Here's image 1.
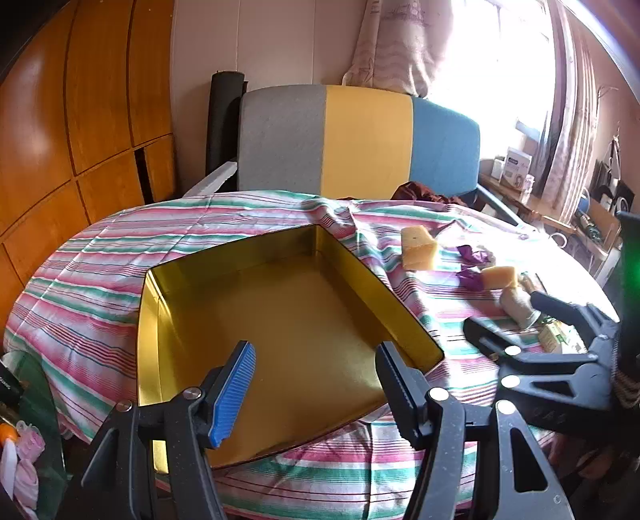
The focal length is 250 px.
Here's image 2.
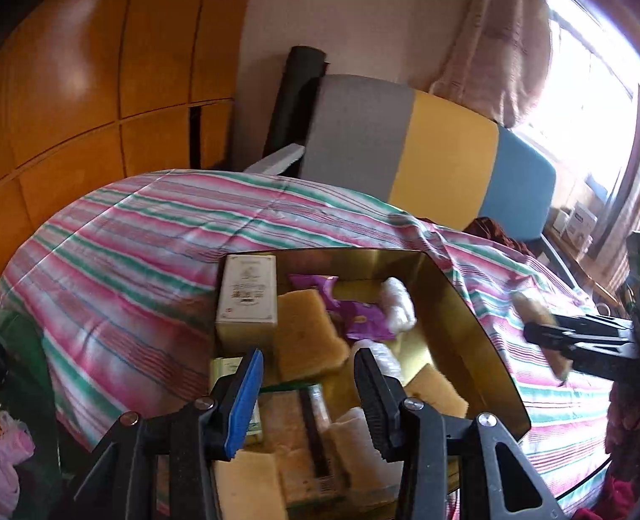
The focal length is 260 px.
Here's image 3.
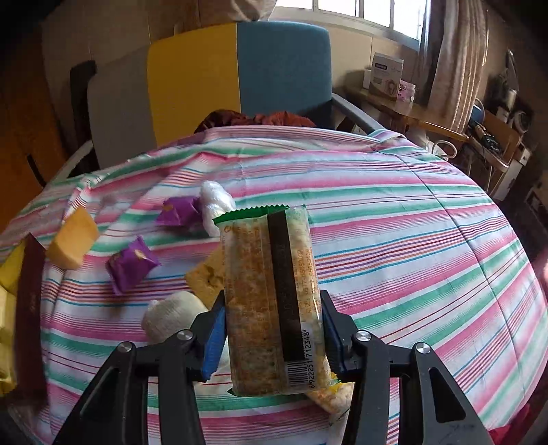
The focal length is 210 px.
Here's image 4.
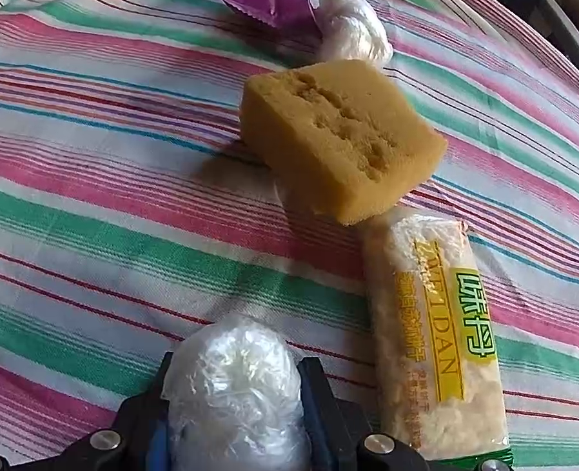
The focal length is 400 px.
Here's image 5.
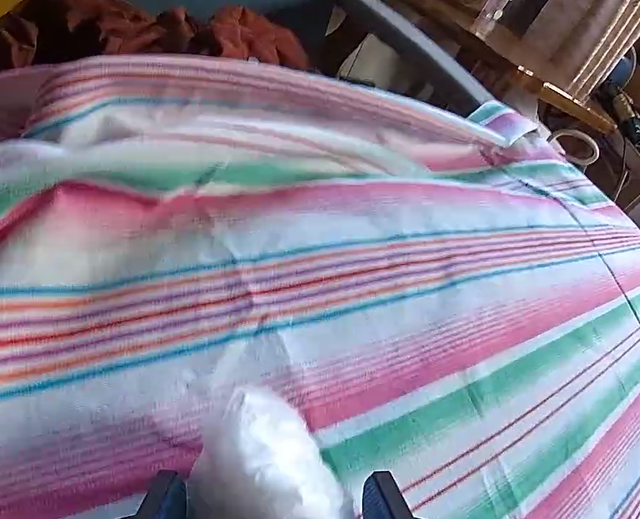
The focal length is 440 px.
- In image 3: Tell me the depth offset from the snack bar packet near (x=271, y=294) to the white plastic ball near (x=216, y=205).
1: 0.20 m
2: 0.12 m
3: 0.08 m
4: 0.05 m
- 2
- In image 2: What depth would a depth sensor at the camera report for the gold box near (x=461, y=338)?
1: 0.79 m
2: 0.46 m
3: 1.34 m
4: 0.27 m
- 4
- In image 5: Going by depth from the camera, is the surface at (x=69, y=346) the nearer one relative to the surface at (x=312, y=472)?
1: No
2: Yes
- 1
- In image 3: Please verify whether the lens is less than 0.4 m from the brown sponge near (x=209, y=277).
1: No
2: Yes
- 2
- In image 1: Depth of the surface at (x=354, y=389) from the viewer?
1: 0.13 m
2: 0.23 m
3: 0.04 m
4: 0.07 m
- 2
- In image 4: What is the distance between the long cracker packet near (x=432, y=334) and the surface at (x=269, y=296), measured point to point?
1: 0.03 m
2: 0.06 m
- 2
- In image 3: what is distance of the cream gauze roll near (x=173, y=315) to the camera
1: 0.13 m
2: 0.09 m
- 1
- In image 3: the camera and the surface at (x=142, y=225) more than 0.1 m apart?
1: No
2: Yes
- 2
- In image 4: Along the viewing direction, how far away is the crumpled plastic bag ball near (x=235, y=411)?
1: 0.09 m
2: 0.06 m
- 1
